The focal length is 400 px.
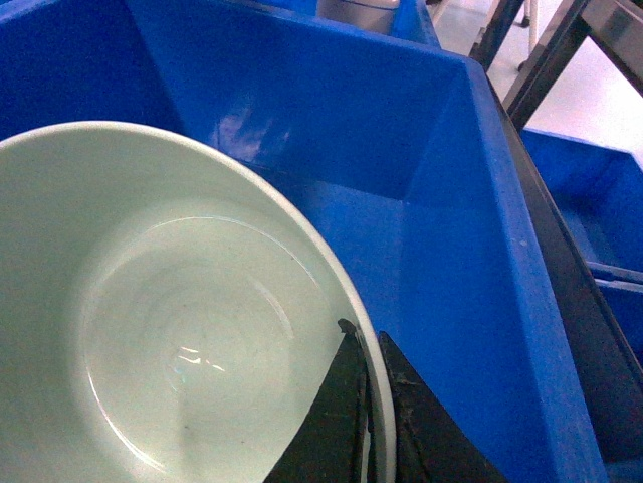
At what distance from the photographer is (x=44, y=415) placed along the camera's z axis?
119mm

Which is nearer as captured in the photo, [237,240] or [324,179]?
[237,240]

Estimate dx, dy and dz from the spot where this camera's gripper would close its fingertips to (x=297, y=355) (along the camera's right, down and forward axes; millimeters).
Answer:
(-18, 7, 11)

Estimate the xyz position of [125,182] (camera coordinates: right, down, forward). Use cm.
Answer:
(-5.1, -1.7, 10.0)

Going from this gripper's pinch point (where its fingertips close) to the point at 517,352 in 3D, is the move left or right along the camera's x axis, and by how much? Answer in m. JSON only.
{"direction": "right", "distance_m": 0.067}

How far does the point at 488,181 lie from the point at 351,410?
0.199 metres

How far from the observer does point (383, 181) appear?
17.98 inches

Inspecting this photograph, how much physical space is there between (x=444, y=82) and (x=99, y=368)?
1.180ft

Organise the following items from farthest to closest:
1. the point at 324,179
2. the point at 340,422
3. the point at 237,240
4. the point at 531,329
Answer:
the point at 324,179, the point at 531,329, the point at 237,240, the point at 340,422

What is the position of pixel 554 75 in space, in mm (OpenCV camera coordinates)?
(414, -320, 732)

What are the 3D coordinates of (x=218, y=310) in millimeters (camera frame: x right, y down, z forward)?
(-32, 18, 118)

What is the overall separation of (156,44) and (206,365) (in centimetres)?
37.8

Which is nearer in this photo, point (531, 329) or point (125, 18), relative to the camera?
point (531, 329)

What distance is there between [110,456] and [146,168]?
0.090 m

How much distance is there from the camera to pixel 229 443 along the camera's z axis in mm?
117

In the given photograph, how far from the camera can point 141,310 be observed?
12.2 cm

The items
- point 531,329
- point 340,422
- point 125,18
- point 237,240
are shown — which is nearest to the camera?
point 340,422

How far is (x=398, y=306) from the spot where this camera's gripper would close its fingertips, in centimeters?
28.0

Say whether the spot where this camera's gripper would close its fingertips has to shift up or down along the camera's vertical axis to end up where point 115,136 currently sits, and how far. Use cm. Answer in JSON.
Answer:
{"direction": "up", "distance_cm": 4.6}

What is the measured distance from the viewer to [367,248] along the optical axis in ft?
1.362

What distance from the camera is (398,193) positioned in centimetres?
46.3

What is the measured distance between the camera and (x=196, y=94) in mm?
421

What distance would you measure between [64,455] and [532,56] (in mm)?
879

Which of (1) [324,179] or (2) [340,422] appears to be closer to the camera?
(2) [340,422]

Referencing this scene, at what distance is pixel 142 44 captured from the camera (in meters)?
0.388

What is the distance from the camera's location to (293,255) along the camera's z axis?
0.344 feet

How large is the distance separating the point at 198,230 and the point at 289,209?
4.4 cm
